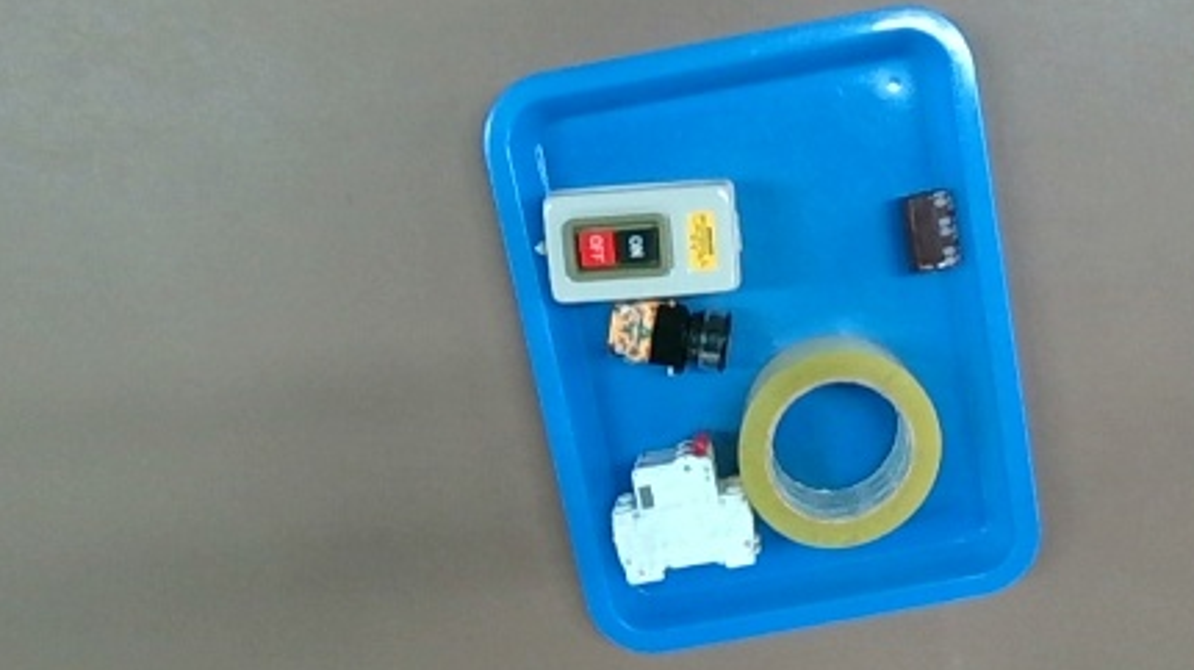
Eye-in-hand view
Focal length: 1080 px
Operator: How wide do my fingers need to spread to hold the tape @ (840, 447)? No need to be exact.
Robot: 11 centimeters
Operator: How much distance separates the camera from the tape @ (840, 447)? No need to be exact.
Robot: 63 centimeters
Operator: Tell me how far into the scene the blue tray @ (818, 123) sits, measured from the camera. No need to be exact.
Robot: 60 centimeters
